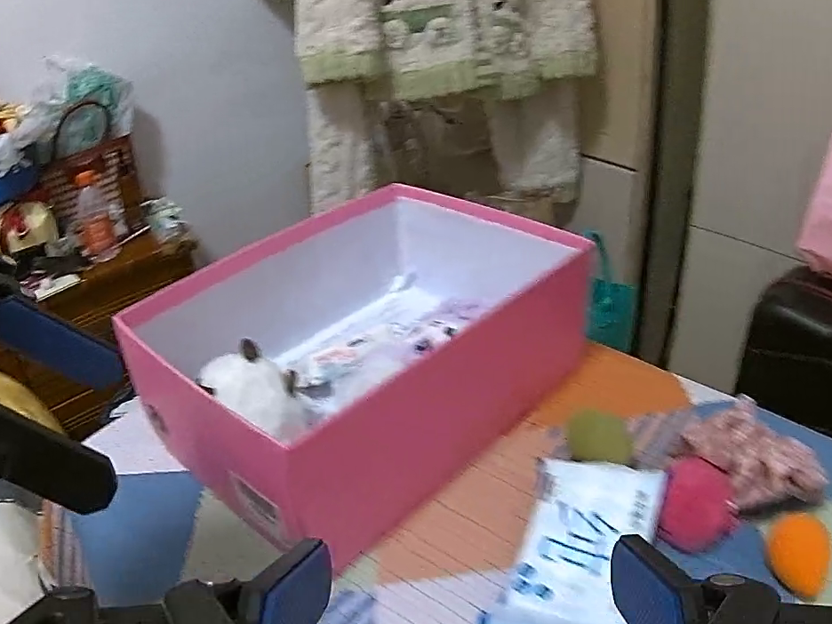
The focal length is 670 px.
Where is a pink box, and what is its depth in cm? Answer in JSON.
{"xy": [443, 398], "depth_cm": 38.8}
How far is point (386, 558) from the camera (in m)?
0.384
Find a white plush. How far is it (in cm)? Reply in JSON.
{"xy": [252, 386], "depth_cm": 41.1}
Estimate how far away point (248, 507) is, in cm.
37.4
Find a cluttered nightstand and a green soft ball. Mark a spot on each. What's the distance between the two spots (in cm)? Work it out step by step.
Cluttered nightstand: at (108, 272), depth ≈ 104.8 cm
Green soft ball: at (599, 436), depth ≈ 41.7 cm
Difference in the image plane ≈ 76.8 cm
Depth difference = 104.8 − 41.7 = 63.1 cm
Total distance = √(difference in the image plane² + depth difference²) = √(76.8² + 63.1²) = 99.4 cm
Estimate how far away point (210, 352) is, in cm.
48.0
